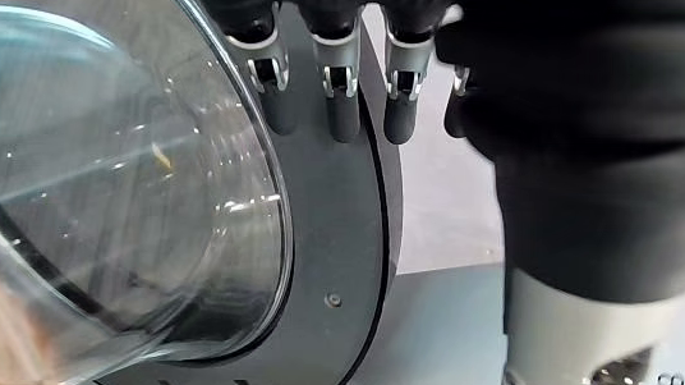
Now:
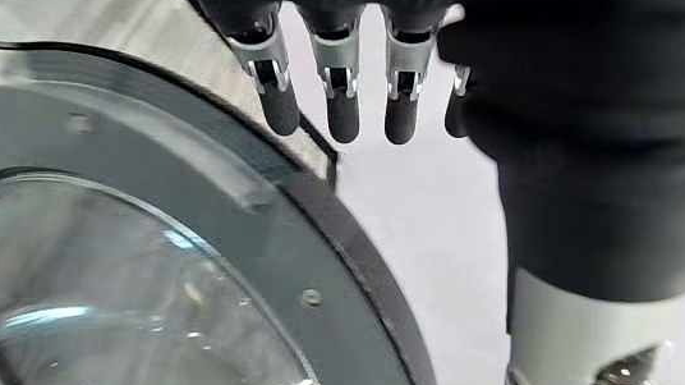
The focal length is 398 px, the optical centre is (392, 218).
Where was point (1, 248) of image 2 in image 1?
out of view
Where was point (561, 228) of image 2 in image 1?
on the gripper
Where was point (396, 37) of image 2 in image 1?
on the gripper
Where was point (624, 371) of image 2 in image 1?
on the gripper
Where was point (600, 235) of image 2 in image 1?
on the gripper
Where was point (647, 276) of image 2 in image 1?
on the gripper
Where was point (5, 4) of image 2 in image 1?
out of view
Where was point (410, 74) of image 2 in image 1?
on the gripper
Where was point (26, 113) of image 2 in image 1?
out of view
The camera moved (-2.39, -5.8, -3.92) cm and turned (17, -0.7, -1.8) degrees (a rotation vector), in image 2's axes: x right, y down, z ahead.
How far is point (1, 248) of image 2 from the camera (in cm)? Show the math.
Match in image 1: out of view, so can't triangulate
Depth ≈ 19.5 cm
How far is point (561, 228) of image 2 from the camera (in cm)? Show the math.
Match in image 1: it moves with the camera, so can't triangulate
Depth ≈ 7.0 cm
